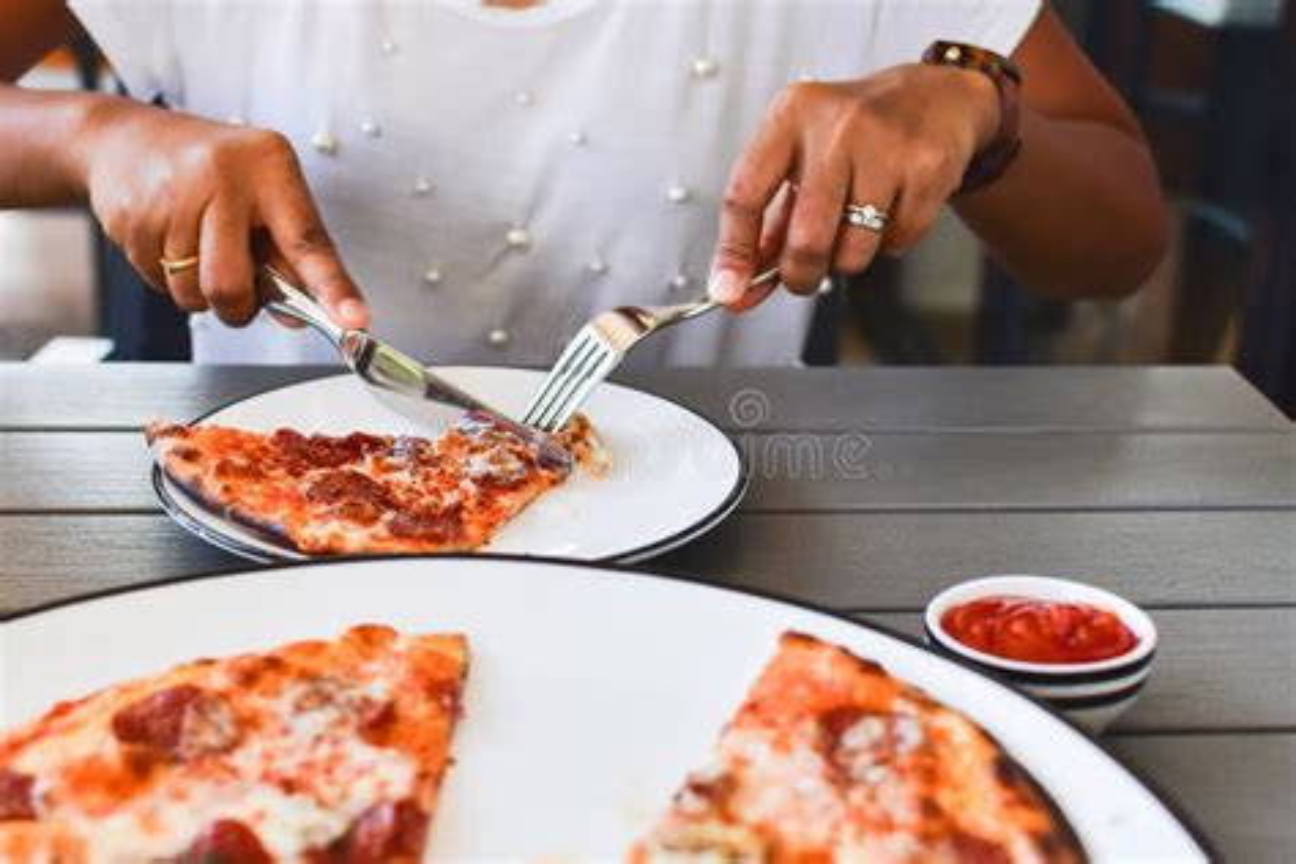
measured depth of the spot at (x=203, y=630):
35.2 in.
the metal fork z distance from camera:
44.2 in.
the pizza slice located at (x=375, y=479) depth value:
41.5 in.
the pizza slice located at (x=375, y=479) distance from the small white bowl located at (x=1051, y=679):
12.8 in.
